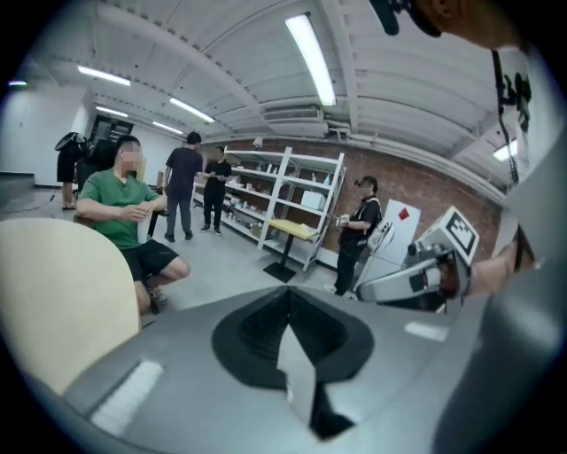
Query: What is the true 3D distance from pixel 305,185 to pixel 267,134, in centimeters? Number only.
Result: 184
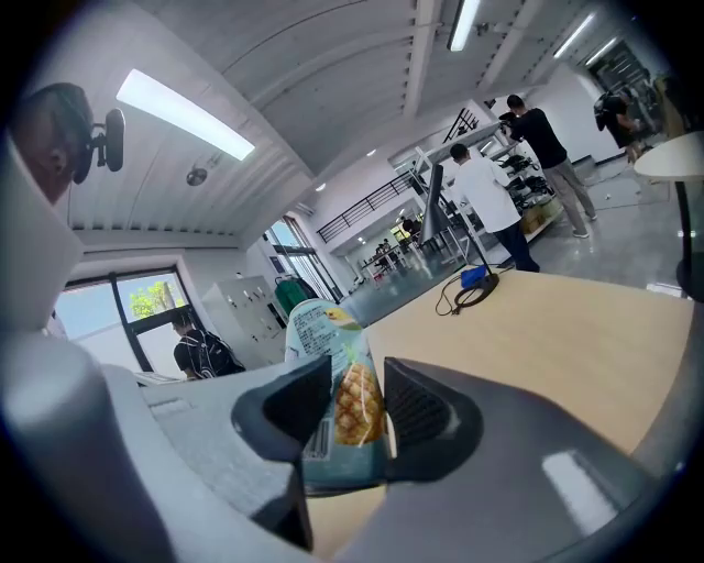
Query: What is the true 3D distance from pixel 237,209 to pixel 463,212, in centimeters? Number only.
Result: 307
